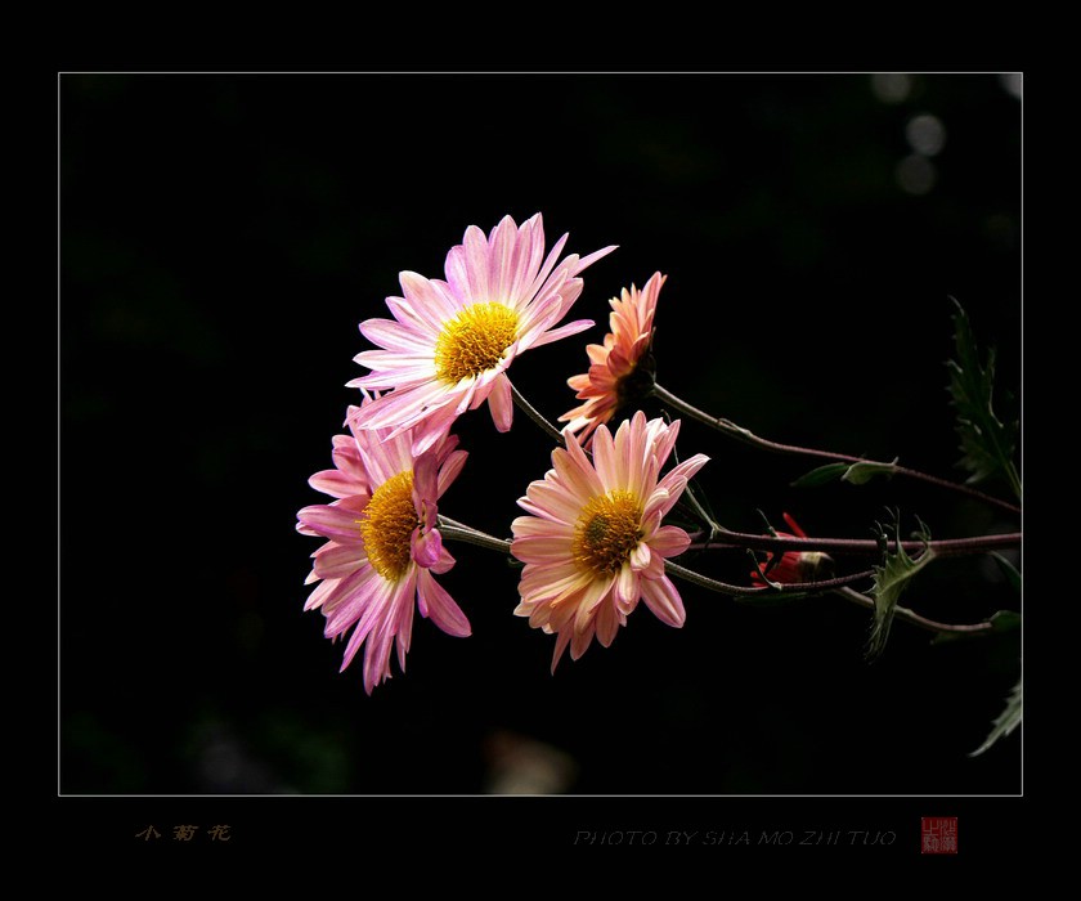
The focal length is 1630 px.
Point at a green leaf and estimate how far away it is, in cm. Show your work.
Position in the image: (979, 411)
Opposite edges: (951, 297), (1018, 496)
Apparent size = √((1018 − 951)² + (496 − 297)²) = 210 px
Physical size ≈ 4.1 cm
Distance = focal length × physical size ÷ apparent size = 1630 × 4.1 ÷ 210 = 31.8 cm
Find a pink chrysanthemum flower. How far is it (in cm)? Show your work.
Position in the image: (382, 543)
Opposite edges: (369, 402), (369, 693)
Apparent size = 693 − 402 = 291 px
Physical size ≈ 5.0 cm
Distance = focal length × physical size ÷ apparent size = 1630 × 5.0 ÷ 291 = 28.0 cm
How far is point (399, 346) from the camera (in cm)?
29.3
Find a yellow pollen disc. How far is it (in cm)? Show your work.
Position in the image: (390, 525)
Opposite edges: (385, 578), (395, 475)
Apparent size = √((395 − 385)² + (578 − 475)²) = 103 px
Physical size ≈ 1.8 cm
Distance = focal length × physical size ÷ apparent size = 1630 × 1.8 ÷ 103 = 28.5 cm
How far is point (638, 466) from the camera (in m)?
0.263
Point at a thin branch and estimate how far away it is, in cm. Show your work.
Position in the image: (817, 453)
Opposite edges: (653, 391), (1018, 507)
Apparent size = √((1018 − 653)² + (507 − 391)²) = 383 px
Physical size ≈ 6.6 cm
Distance = focal length × physical size ÷ apparent size = 1630 × 6.6 ÷ 383 = 28.1 cm
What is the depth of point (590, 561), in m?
0.266
